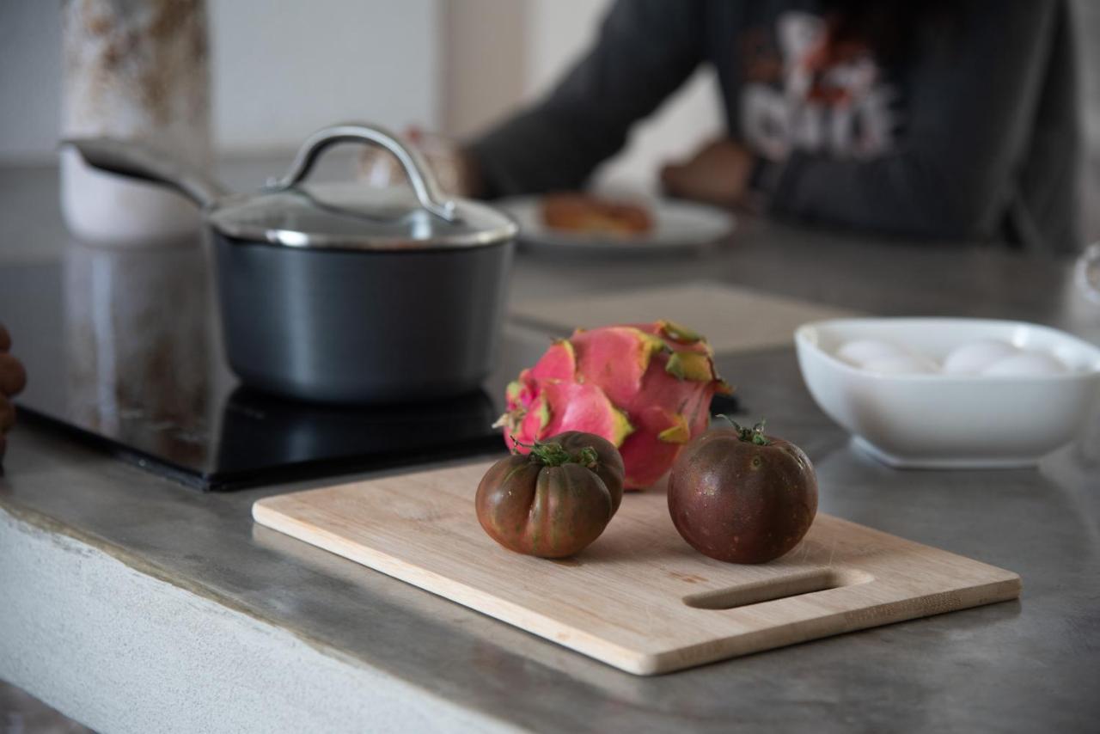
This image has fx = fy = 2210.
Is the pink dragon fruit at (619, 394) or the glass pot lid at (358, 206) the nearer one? Closer: the pink dragon fruit
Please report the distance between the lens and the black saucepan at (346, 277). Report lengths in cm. The camera is 122.2cm from the black saucepan at (346, 277).
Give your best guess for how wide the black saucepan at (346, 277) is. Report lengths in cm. roughly 15.5cm
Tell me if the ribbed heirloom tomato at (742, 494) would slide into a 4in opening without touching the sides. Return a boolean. true
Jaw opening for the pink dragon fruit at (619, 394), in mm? 81mm, roughly.
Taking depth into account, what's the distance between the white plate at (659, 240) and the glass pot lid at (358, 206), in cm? I get 70.8cm.
